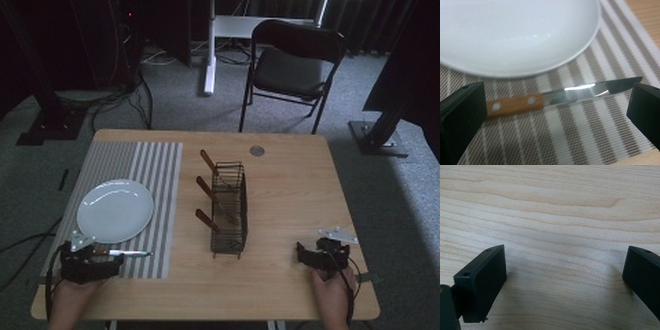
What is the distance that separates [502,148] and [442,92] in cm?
7.0

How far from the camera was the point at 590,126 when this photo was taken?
0.127m

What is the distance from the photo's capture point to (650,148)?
0.126 m

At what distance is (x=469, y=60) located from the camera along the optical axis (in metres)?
0.123

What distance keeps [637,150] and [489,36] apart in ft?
0.559

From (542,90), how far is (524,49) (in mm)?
48

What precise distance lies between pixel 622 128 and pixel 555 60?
0.271ft

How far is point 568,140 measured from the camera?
0.119 m

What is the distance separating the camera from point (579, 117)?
0.424 ft

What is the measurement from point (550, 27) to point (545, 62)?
0.056 m

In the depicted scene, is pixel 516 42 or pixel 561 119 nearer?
pixel 561 119

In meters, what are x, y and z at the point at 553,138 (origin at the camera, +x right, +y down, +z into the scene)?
(0.003, 0.044, 0.119)

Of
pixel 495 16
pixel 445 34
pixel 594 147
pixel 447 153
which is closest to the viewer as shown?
pixel 447 153

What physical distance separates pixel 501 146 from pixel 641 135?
0.380 feet

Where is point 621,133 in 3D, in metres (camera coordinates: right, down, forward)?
(0.060, 0.043, 0.128)

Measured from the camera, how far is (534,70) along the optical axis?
0.403 ft

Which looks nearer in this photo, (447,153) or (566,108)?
(447,153)

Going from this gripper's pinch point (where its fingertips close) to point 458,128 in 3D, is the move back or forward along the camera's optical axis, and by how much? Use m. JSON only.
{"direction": "back", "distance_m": 0.052}

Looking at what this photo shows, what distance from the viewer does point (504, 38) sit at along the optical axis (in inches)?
6.05

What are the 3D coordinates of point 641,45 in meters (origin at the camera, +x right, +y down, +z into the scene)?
(0.107, -0.043, 0.179)

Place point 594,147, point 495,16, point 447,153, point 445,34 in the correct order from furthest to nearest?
1. point 495,16
2. point 445,34
3. point 594,147
4. point 447,153

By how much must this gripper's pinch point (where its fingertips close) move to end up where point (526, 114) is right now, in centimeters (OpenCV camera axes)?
(-2.4, 1.9, 1.0)

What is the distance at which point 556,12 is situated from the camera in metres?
0.180

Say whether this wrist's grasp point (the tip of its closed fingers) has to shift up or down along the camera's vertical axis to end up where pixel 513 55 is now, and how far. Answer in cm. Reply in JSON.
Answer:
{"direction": "up", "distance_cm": 3.4}

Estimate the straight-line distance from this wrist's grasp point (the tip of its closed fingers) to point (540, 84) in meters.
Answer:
0.028

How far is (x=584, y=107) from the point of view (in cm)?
13.4

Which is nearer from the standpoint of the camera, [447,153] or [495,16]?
[447,153]
